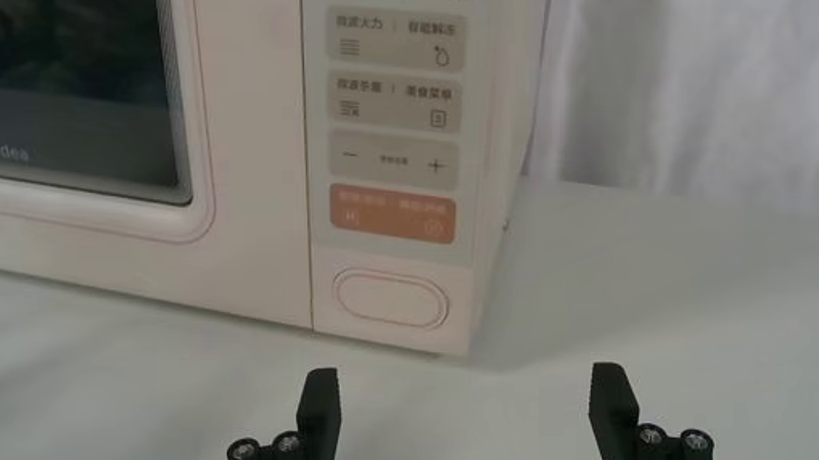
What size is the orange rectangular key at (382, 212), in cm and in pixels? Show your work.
Physical size ≈ 5.8 cm
Edge pixels: (330, 205), (454, 222)
Apparent size = √((454 - 330)² + (222 - 205)²) = 125 px
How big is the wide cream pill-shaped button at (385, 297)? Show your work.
Physical size ≈ 5.6 cm
Edge pixels: (334, 290), (447, 306)
Apparent size = √((447 - 334)² + (306 - 290)²) = 114 px
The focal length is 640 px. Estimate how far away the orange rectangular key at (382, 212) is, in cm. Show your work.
Depth = focal length · physical size / apparent size = 640 · 5.8 / 125 = 29.7 cm
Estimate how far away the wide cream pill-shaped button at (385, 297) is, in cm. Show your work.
Depth = focal length · physical size / apparent size = 640 · 5.6 / 114 = 31.4 cm
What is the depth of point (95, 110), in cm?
30.9
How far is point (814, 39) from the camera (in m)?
0.537
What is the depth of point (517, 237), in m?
0.450
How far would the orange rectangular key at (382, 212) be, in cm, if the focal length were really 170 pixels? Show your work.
Depth = focal length · physical size / apparent size = 170 · 5.8 / 125 = 7.9 cm
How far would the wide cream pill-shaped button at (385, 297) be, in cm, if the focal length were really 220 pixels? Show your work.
Depth = focal length · physical size / apparent size = 220 · 5.6 / 114 = 10.8 cm
